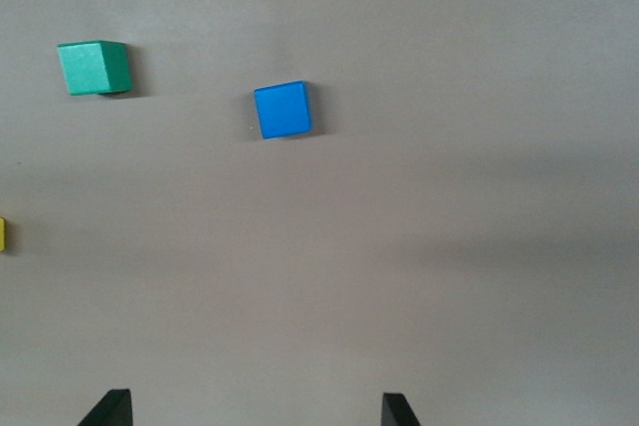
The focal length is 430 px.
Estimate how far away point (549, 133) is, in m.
0.44
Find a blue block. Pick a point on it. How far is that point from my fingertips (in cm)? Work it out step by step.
Where the fingertips would meet: pixel (261, 402), depth: about 16.4 cm
Blue block: pixel (283, 102), depth: about 42.2 cm
Ahead = object depth - fingertip depth = 42.2 - 16.4 = 25.8 cm
Right of the fingertips: about 0.4 cm
Down from the fingertips: about -20.3 cm
Distance = sqrt(ahead^2 + right^2 + down^2) = sqrt(25.8^2 + 0.4^2 + (-20.3)^2) = 32.8 cm
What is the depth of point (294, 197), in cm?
50.7
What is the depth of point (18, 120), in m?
0.52
